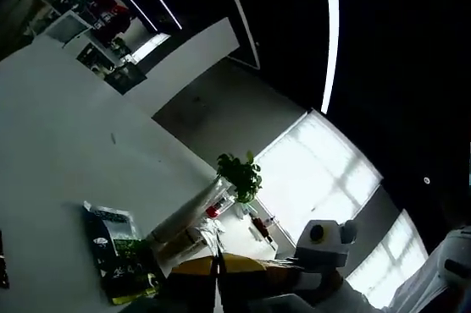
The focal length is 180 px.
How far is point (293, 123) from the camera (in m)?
2.728
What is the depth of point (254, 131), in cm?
289.7
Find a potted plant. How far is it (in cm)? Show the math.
Pixel: (245, 178)
Edge pixels: (229, 154), (254, 197)
Size in the image = √((254 − 229)² + (197 − 154)²) = 50 px
Physical size ≈ 35.4 cm
Distance from the camera = focal length × physical size ÷ size in the image = 180 × 35.4 ÷ 50 = 127.4 cm
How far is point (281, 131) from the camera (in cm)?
275.8
